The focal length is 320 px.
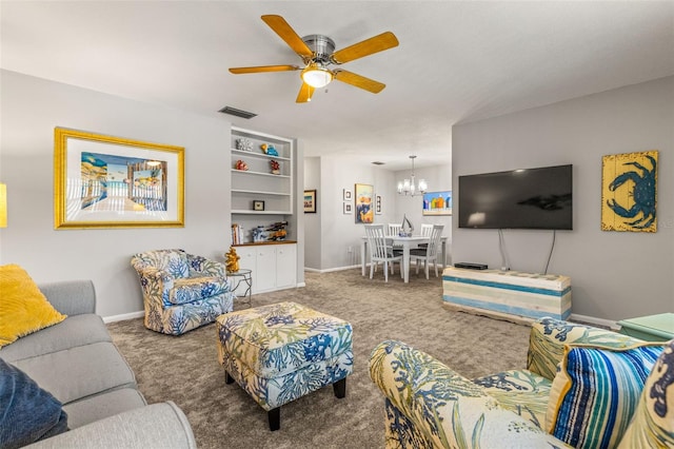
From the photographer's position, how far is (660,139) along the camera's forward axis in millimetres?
3033

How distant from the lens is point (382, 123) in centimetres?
443

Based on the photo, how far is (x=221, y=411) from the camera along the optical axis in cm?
179

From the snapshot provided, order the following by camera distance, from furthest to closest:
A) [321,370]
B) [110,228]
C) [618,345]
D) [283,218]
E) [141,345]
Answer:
[283,218] → [110,228] → [141,345] → [321,370] → [618,345]

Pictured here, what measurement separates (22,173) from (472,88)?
4.43m

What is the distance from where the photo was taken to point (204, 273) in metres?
3.60

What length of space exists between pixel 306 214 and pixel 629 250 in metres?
5.30

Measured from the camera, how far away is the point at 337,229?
7.11 m

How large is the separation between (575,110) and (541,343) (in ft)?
11.0

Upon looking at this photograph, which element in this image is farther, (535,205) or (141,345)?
(535,205)

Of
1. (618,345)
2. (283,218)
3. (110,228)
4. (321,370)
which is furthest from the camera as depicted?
(283,218)

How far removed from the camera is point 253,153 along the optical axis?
15.5ft

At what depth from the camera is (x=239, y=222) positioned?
504cm

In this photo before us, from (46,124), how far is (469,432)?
4154 millimetres

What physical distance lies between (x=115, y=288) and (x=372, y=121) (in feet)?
12.1

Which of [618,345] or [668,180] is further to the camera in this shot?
[668,180]

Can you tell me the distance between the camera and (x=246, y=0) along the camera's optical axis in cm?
198

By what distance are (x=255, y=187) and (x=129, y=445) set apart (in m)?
4.75

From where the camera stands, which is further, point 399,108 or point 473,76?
point 399,108

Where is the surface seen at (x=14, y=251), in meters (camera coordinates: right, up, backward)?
(-2.99, -0.25, -2.93)

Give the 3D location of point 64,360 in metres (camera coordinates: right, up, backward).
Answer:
(-1.21, -0.61, -1.41)

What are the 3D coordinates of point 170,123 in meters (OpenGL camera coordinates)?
(-2.02, 1.22, -3.83)

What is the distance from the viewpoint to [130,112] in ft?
11.6
